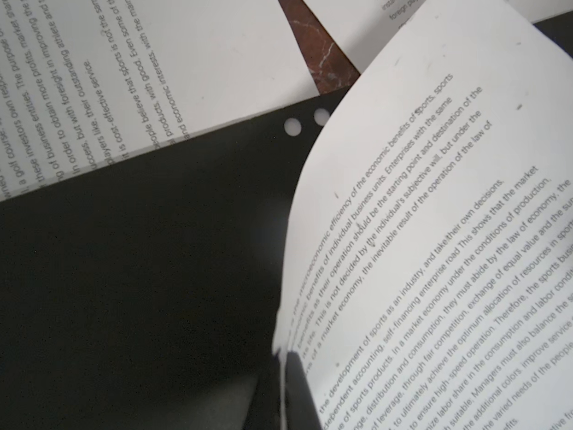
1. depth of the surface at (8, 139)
11.9 centimeters
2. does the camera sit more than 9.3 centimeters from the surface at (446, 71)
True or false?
true
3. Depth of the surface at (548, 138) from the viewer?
12.9 centimeters
